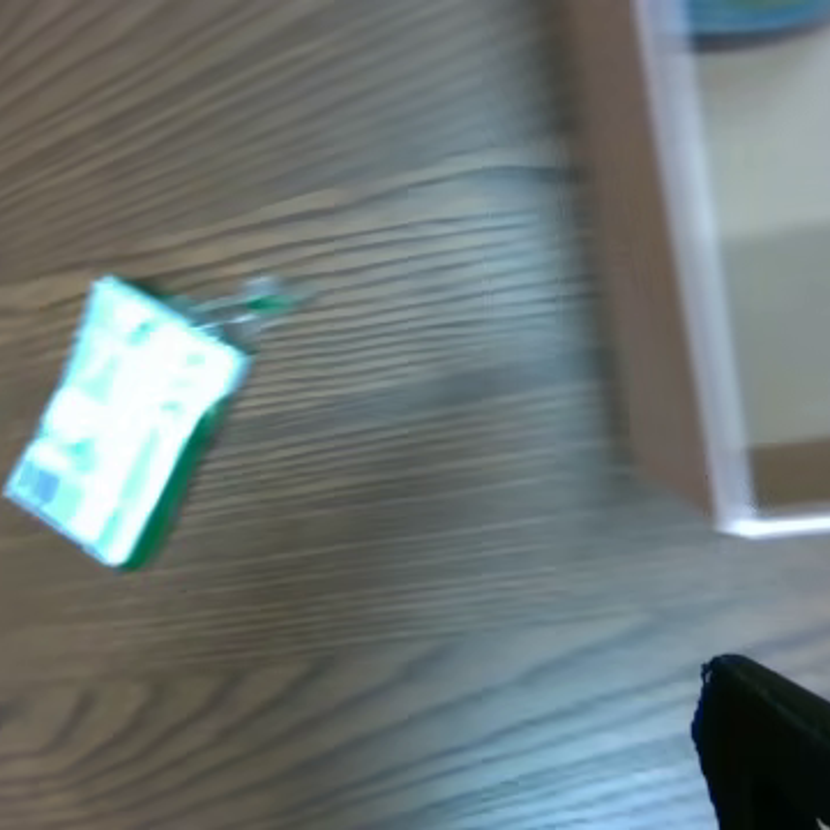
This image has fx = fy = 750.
(1) Distance, please: fingertips to the small green packet located at x=127, y=420.
(A) 173 mm
(B) 90 mm
Solution: (A)
